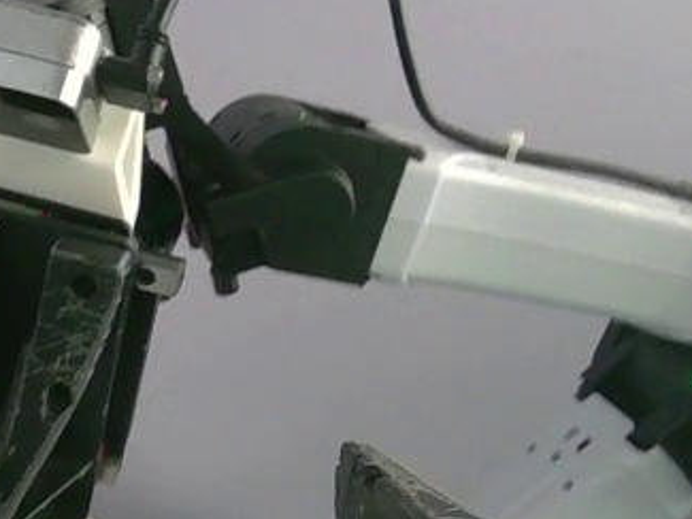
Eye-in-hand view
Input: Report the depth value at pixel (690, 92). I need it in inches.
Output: 30.3 inches
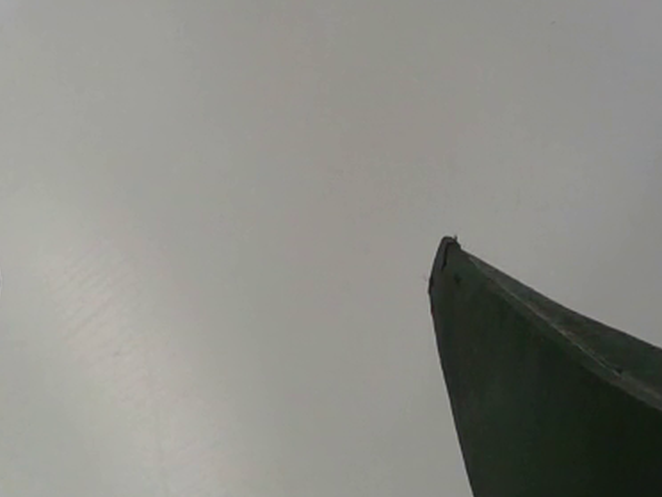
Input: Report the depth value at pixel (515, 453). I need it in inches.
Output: 4.5 inches
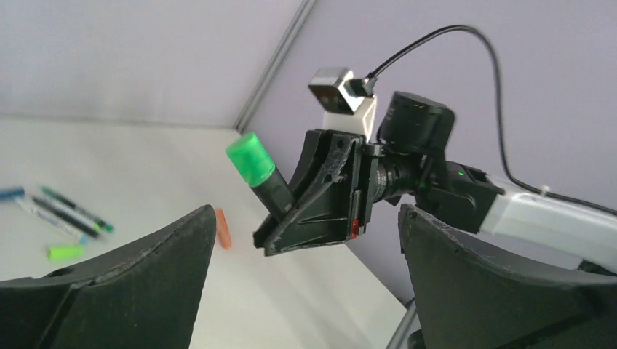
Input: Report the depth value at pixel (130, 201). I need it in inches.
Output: 20.9 inches
